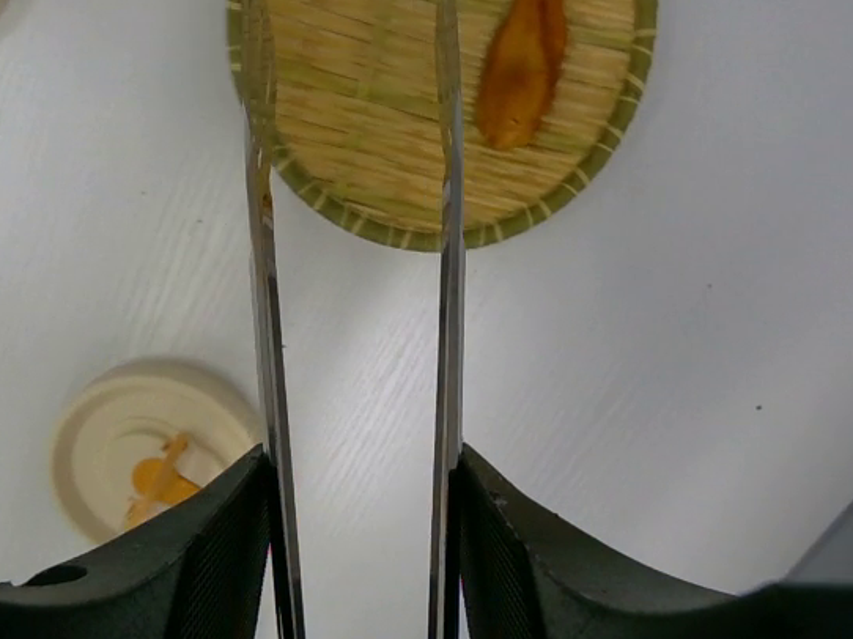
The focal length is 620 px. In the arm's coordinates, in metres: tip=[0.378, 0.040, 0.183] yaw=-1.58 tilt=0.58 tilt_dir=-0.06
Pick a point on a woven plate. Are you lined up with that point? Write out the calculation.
Woven plate: at (356, 150)
Where the gripper would land: (353, 309)
Error right in the picture ≈ 0.001 m
Error up in the picture ≈ 0.076 m
Picture right, in the arm's axes = (cos(yaw), sin(yaw)) = (cos(-1.58), sin(-1.58)) = (-0.009, -1.000)
Picture up, in the arm's axes = (-sin(yaw), cos(yaw)) = (1.000, -0.009)
Move = error right × picture right + error up × picture up = 0.001 × (-0.009, -1.000) + 0.076 × (1.000, -0.009) = (0.076, -0.002) m
Goal = tip + move = (0.378, 0.040) + (0.076, -0.002) = (0.454, 0.038) m
Distance to move = √(0.076² + (-0.002)²) = 0.076 m
Lined up (within 0.02 m)? 0.076 ≥ 0.02, so no
